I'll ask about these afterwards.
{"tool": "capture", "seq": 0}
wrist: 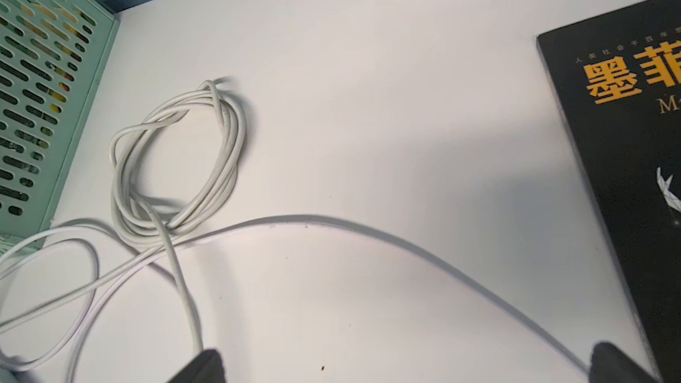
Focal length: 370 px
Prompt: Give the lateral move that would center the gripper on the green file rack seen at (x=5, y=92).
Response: 34.0 centimetres left

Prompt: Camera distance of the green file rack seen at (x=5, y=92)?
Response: 32.1 centimetres

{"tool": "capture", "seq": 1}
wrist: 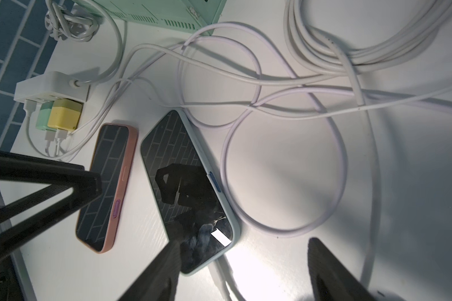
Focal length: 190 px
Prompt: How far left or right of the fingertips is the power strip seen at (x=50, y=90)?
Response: 28.4 centimetres left

